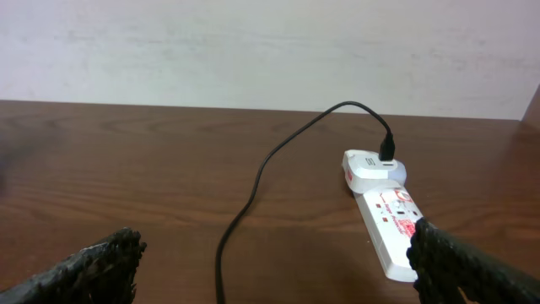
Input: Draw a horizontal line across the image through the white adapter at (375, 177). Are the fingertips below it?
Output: Yes
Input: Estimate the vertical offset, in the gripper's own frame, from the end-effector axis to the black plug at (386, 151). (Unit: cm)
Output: 6.9 centimeters down
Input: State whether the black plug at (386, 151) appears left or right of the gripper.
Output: Right
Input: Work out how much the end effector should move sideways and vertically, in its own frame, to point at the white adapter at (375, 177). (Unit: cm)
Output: 12.9 centimeters to the right / 9.5 centimeters down
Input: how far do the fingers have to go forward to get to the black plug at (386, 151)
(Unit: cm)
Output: 23.5 centimeters
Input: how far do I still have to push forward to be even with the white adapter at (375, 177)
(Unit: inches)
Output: 8.5 inches
